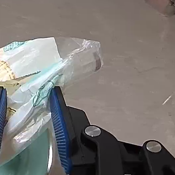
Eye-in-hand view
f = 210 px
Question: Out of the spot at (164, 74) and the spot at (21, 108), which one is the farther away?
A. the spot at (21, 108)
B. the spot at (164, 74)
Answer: B

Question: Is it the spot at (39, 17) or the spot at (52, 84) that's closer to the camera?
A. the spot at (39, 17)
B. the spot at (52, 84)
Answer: B

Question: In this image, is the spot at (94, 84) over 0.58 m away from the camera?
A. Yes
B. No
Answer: A

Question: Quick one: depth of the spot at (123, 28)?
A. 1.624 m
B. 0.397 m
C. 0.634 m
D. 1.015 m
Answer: D

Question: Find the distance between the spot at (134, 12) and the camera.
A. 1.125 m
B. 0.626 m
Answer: A

